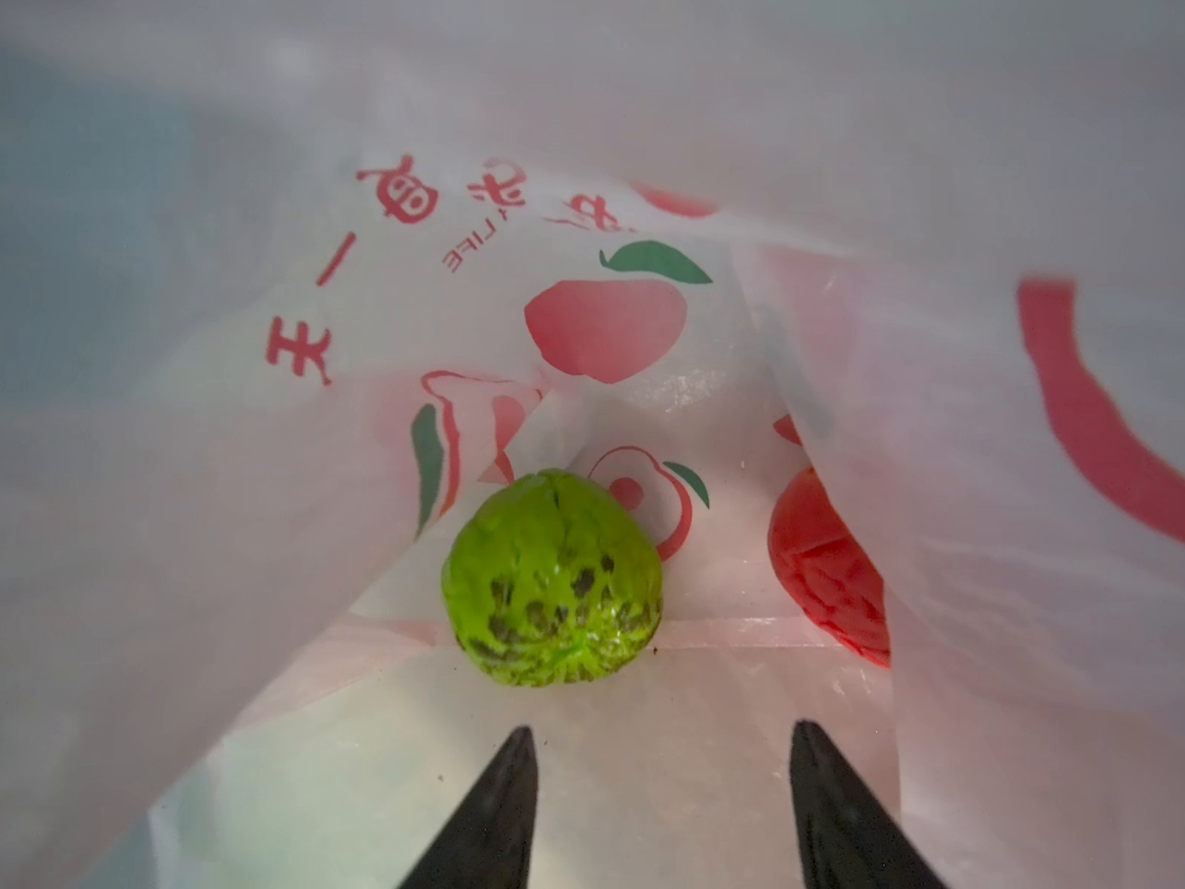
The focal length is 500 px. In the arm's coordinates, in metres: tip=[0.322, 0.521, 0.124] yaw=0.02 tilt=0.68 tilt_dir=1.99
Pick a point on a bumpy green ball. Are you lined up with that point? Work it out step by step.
Bumpy green ball: at (552, 575)
Going straight down, the gripper lands at: (732, 646)
Gap right in the picture: about -0.048 m
Gap up in the picture: about 0.027 m
Picture right, in the arm's axes = (cos(yaw), sin(yaw)) = (cos(0.02), sin(0.02)) = (1.000, 0.020)
Picture up, in the arm's axes = (-sin(yaw), cos(yaw)) = (-0.020, 1.000)
Move = gap right * picture right + gap up * picture up = -0.048 * (1.000, 0.020) + 0.027 * (-0.020, 1.000) = (-0.049, 0.026) m
Target = tip + move = (0.322, 0.521) + (-0.049, 0.026) = (0.273, 0.547) m
Distance to move = sqrt((-0.049)^2 + 0.026^2) = 0.055 m
Lined up (within 0.02 m)? 0.055 >= 0.02, so no
